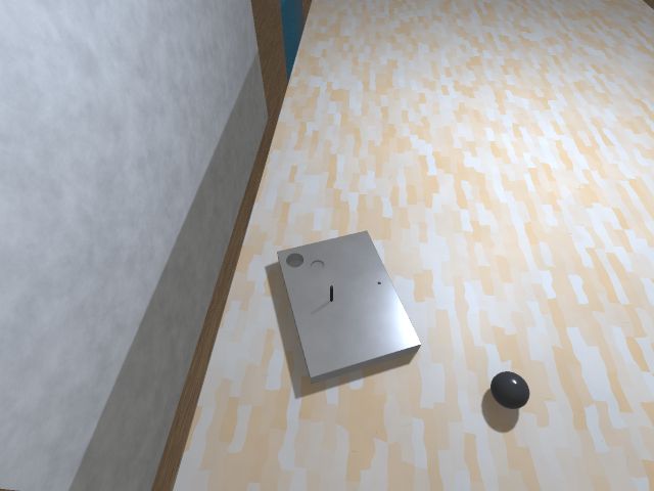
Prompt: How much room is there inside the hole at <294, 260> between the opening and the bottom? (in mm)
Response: Around 18 mm.

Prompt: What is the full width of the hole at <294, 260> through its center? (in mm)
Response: Around 25 mm.

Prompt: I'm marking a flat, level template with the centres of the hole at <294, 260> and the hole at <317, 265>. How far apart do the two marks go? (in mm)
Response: Around 34 mm.

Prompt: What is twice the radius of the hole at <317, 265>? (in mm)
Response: Around 18 mm.

